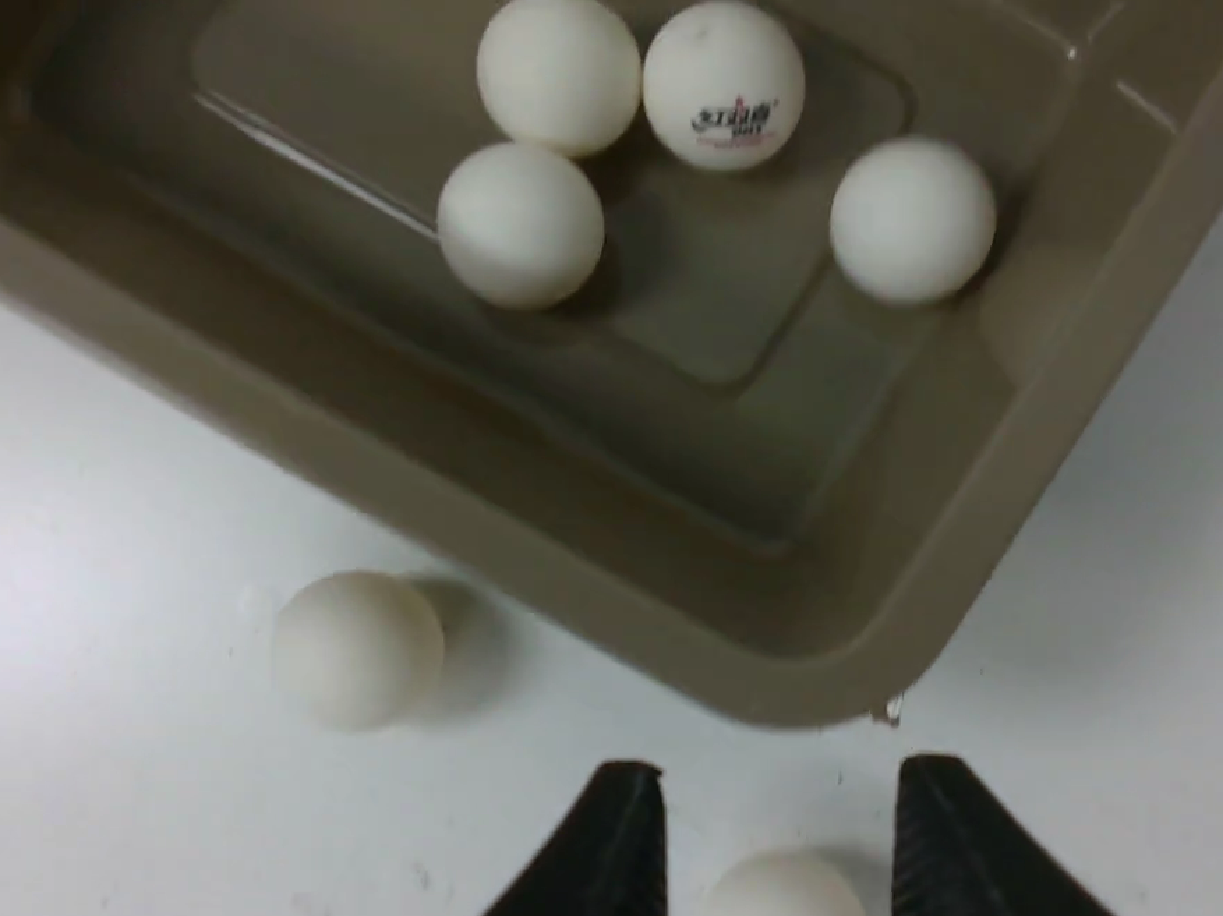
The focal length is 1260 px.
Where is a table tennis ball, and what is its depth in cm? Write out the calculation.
Position in the image: (721, 60)
Endpoints: (643, 85), (805, 85)
Span in pixels = 805 - 643 = 162 px
Actual span ≈ 3.8 cm
Depth = focal length × actual span / span in pixels = 1260 × 3.8 / 162 = 29.6 cm
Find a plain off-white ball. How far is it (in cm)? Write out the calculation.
Position in the image: (356, 629)
Endpoints: (301, 704), (416, 589)
Span in pixels = √((416 - 301)² + (704 - 589)²) = 163 px
Actual span ≈ 3.8 cm
Depth = focal length × actual span / span in pixels = 1260 × 3.8 / 163 = 29.4 cm
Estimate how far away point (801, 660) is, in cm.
23.4
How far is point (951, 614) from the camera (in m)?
0.23
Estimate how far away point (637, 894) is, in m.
0.09
